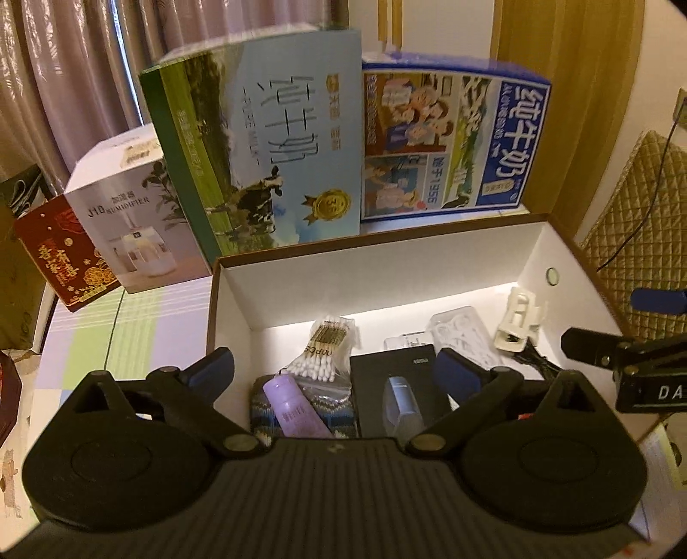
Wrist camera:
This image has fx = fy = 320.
Operator: Please compute the straight-line distance between the spot at pixel x=95, y=172 and the spot at pixel x=259, y=64. Report lengths in cm.
Robot: 21.1
Operator: Please compute the straight-line distance between the spot at pixel x=120, y=323 and the spot at pixel x=513, y=88. Report lengths in cm.
Robot: 59.9
Operator: Please compute the straight-line distance between the spot at pixel x=424, y=92 and the spot at pixel x=216, y=265. Report lengths in cm.
Robot: 29.3
